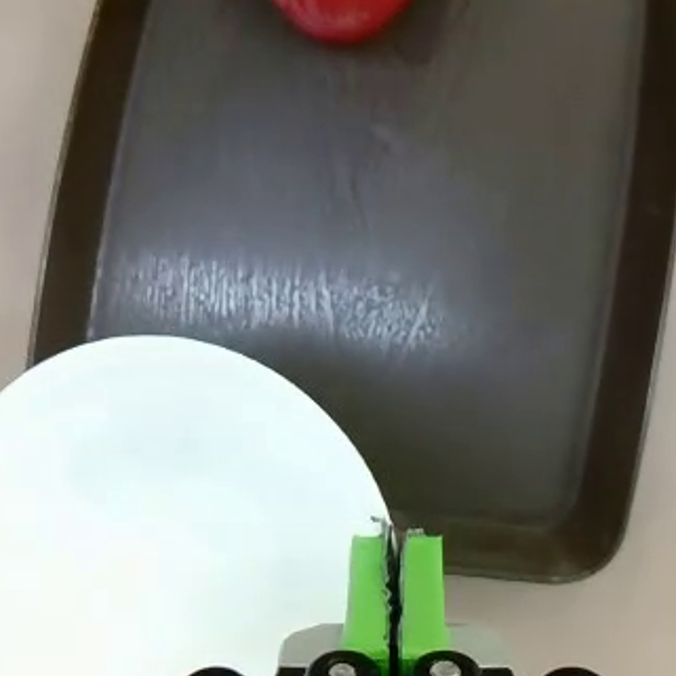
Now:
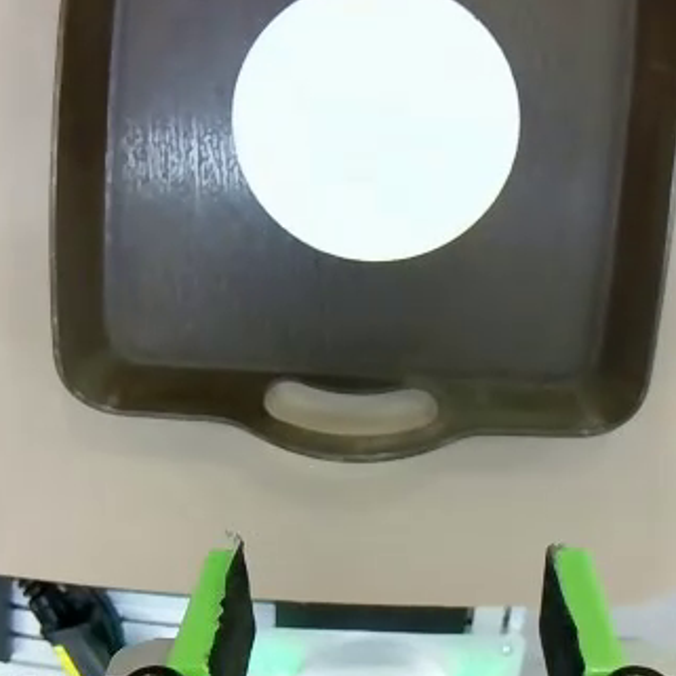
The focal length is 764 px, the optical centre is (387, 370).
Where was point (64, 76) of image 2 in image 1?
[67, 164]
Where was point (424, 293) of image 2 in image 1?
[401, 424]
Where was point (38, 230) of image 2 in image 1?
[23, 316]
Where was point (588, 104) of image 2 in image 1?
[580, 245]
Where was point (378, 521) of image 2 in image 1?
hidden
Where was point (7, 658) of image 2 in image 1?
out of view
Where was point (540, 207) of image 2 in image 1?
[525, 346]
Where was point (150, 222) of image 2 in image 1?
[134, 322]
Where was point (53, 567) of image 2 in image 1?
out of view
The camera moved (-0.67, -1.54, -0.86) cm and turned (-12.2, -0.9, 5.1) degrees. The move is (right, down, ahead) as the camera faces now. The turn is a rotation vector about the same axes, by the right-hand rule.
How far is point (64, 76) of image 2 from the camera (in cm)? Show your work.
Match in image 1: (67, 164)
Lens distortion: too large to triangulate
Estimated depth: about 30.5 cm
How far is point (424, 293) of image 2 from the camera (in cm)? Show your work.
Match in image 1: (401, 424)
Lens distortion: small
Without the rotation = (401, 424) rotated by (12.2, 0.9, -5.1) degrees = (411, 259)
Shift in y = 259 - 293 = -34 px
Pixels from centre = 259 - 370 = -111 px
Depth = (focal length * move down - pixels from centre * move ahead) / shift = (764 * (-1.54) - (-111) * (-0.86)) / (-34) = (-1176.56 - 95.46) / (-34) = -1272.02 / (-34) = 37.4 cm
